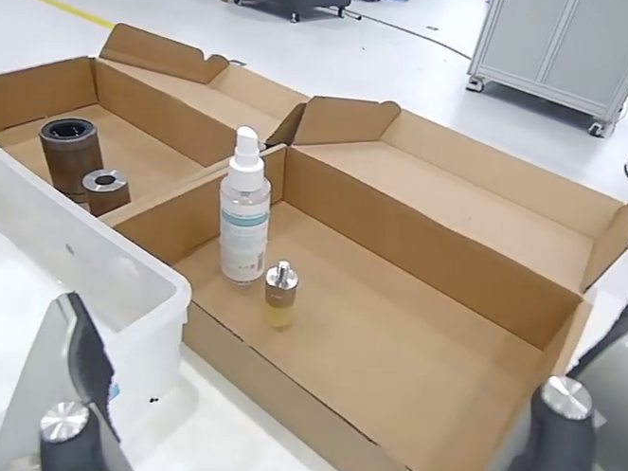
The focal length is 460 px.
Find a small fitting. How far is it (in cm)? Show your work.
Pixel: (278, 299)
Edge pixels: (279, 328), (282, 260)
Apparent size = √((282 - 279)² + (328 - 260)²) = 68 px
True size ≈ 5.8 cm
Depth = focal length · true size / apparent size = 460 · 5.8 / 68 = 39.2 cm
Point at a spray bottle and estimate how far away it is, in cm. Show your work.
Pixel: (243, 214)
Edge pixels: (219, 205), (270, 206)
Apparent size = √((270 - 219)² + (206 - 205)²) = 51 px
True size ≈ 3.9 cm
Depth = focal length · true size / apparent size = 460 · 3.9 / 51 = 35.2 cm
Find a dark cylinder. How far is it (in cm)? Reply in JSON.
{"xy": [68, 154], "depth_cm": 42.4}
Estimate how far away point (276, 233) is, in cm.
46.8
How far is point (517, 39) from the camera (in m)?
2.619
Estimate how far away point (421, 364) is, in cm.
37.5
